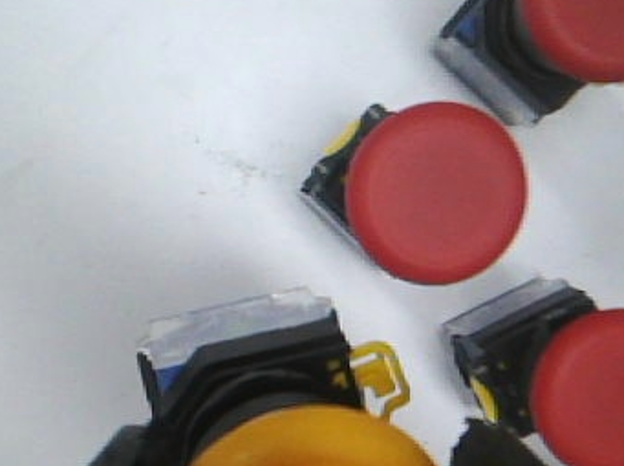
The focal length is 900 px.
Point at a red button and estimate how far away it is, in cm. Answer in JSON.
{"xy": [434, 176], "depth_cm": 18.5}
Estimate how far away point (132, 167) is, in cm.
25.2
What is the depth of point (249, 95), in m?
0.25
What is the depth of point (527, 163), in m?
0.27
